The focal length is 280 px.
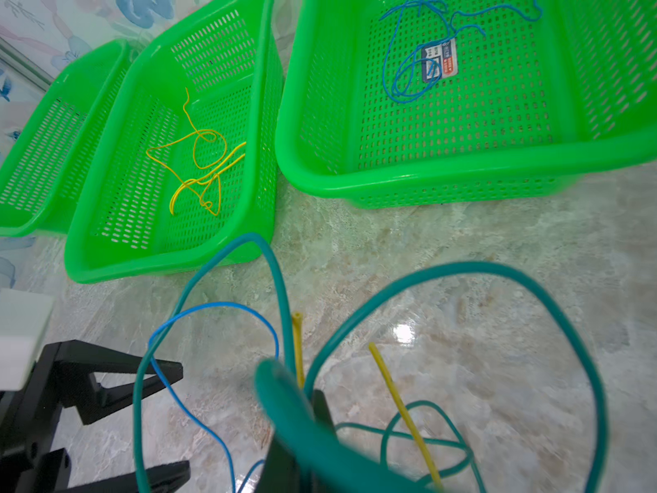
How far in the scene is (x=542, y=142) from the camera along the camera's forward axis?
0.26m

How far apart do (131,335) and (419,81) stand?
1.566 ft

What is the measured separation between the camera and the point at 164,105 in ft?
1.48

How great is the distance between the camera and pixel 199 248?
234 mm

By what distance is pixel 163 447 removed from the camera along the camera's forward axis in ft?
0.93

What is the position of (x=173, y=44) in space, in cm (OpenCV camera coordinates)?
(-24.2, -29.5, 41.4)

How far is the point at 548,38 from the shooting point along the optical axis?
0.29 m

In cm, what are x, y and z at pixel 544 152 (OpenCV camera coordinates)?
(12.3, -5.0, 16.8)

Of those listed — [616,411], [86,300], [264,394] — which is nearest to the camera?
[264,394]

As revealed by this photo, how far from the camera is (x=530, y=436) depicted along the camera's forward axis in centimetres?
19.8

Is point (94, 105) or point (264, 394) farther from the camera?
point (94, 105)

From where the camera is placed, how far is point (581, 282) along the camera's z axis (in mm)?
220

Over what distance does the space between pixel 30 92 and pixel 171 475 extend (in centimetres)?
88.5

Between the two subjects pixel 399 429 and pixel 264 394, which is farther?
pixel 399 429

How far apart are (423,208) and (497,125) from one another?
104 millimetres

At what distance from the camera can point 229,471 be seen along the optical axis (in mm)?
253

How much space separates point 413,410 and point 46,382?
252 millimetres

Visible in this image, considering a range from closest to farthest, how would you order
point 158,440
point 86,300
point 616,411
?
point 616,411, point 158,440, point 86,300

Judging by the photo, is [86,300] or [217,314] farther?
[86,300]

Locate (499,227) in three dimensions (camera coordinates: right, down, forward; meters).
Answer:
(0.148, -0.016, 0.251)

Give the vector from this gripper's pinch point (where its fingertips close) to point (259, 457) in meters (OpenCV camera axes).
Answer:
(-0.057, 0.129, 0.154)

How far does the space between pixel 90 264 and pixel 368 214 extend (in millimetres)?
323

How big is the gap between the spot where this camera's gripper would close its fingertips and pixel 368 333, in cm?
16.8

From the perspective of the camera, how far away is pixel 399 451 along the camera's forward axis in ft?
0.71

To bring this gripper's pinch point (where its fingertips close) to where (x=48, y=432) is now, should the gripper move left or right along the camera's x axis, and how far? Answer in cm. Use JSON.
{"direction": "left", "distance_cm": 15.9}

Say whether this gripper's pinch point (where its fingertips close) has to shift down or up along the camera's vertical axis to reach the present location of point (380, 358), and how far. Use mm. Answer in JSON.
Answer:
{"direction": "down", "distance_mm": 40}

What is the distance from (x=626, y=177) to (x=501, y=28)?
0.655 feet
